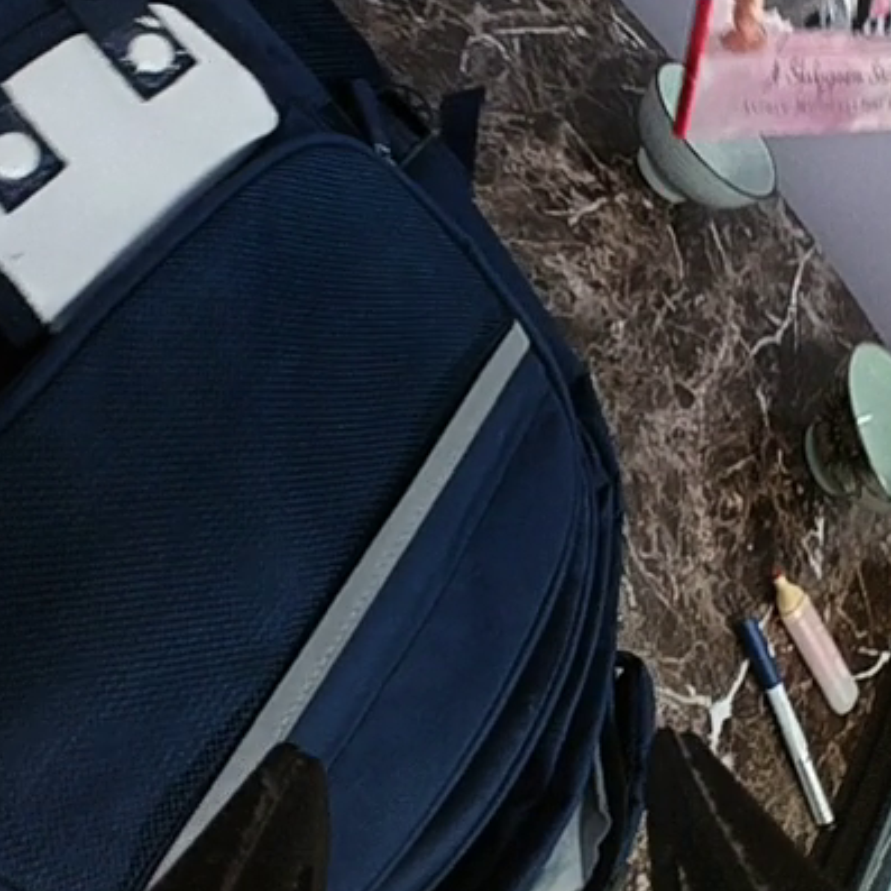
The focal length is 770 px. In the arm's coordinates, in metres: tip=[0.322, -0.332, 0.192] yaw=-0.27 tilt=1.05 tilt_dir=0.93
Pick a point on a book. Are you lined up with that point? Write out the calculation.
Book: at (820, 37)
Spot straight below the gripper: (258, 765)
Error right in the image: about 0.113 m
Error up in the image: about 0.202 m
Image right, in the arm's axes = (cos(yaw), sin(yaw)) = (cos(-0.27), sin(-0.27)) = (0.964, -0.267)
Image up, in the arm's axes = (-sin(yaw), cos(yaw)) = (0.267, 0.964)
Move = error right * image right + error up * image up = 0.113 * (0.964, -0.267) + 0.202 * (0.267, 0.964) = (0.163, 0.165) m
Target = tip + move = (0.322, -0.332) + (0.163, 0.165) = (0.485, -0.167) m
Distance to move = sqrt(0.163^2 + 0.165^2) = 0.232 m
Lined up (within 0.02 m)? 0.232 >= 0.02, so no
